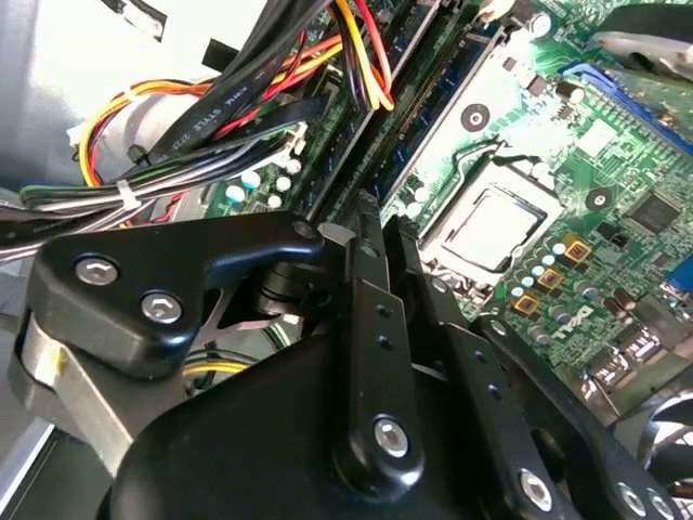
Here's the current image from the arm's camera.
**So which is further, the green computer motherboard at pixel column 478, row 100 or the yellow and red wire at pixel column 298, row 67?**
the green computer motherboard

